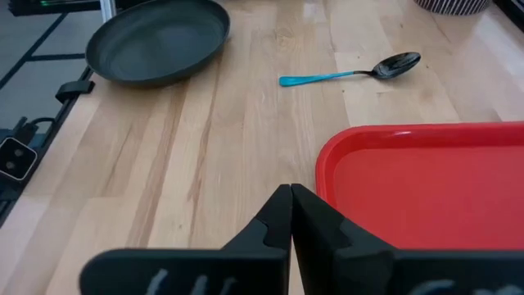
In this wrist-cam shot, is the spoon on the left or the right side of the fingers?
right
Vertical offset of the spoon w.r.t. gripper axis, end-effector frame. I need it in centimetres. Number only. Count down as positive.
-3.6
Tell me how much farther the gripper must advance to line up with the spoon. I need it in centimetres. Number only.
29.6
